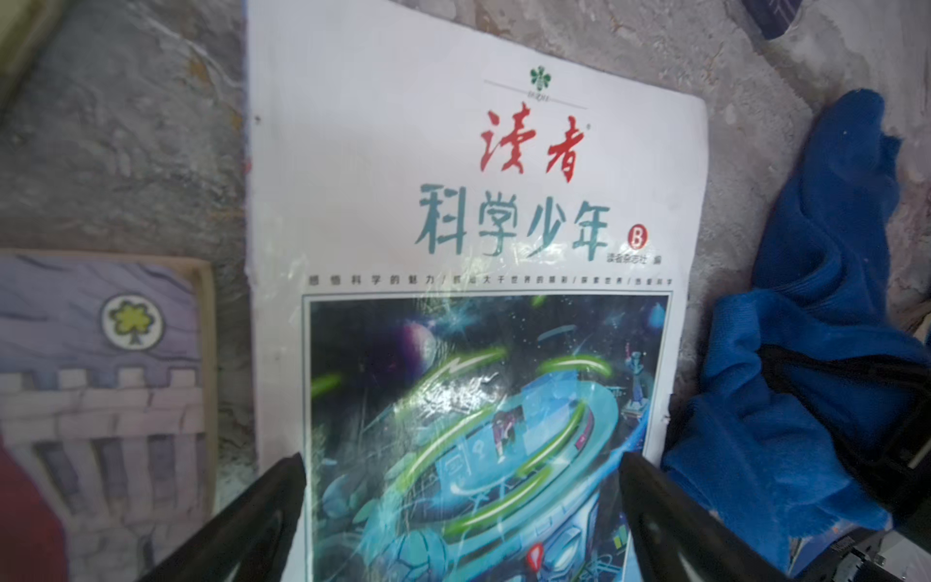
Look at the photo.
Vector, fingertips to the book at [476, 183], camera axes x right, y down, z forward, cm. (0.5, -8.6, 2.6)
